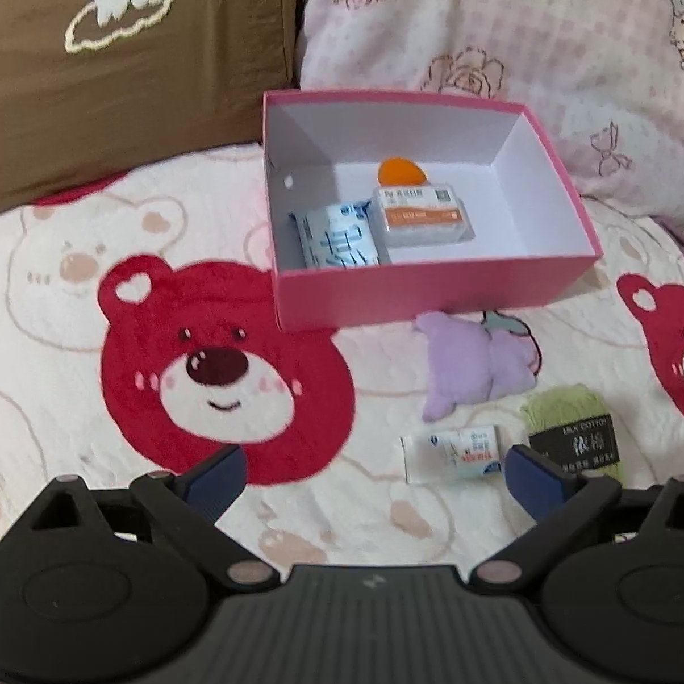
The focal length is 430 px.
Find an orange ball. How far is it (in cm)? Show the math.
Pixel: (400, 171)
Endpoints: (377, 171), (422, 170)
Apparent size = √((422 − 377)² + (171 − 170)²) = 45 px
Actual size ≈ 4.7 cm
Depth = focal length × actual size / apparent size = 430 × 4.7 / 45 = 44.9 cm
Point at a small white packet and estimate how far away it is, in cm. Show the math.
Pixel: (453, 458)
Endpoints: (449, 429), (454, 480)
Apparent size = √((454 − 449)² + (480 − 429)²) = 51 px
Actual size ≈ 4.3 cm
Depth = focal length × actual size / apparent size = 430 × 4.3 / 51 = 36.3 cm
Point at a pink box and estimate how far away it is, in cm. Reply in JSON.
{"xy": [425, 287], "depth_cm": 33.6}
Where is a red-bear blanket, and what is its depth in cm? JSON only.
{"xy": [84, 318], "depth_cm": 34.1}
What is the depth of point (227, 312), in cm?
36.8
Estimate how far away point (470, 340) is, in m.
0.362
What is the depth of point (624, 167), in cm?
45.2
